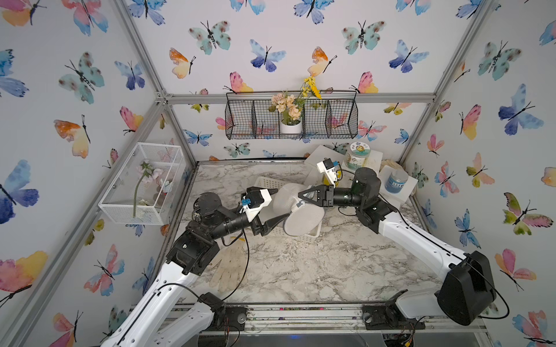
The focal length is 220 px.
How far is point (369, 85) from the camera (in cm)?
94.7
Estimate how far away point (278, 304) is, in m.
0.787
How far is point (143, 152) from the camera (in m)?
0.778
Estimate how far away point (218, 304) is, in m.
0.662
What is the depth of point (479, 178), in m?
0.755
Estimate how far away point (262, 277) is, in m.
0.848
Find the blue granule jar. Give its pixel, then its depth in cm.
(394, 184), 86.2 cm
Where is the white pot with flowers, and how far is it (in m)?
(289, 106), 0.824 m
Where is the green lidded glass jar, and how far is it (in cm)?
(359, 150), 83.6 cm
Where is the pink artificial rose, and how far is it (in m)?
(146, 172), 0.756 m
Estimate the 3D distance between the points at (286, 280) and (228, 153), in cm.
74.9
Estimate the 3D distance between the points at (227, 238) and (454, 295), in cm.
78.7
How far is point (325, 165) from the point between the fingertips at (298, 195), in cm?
12.2
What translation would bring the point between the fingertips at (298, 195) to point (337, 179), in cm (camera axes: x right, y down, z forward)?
11.8, -5.1, 0.0
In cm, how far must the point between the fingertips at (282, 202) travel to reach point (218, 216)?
18.2
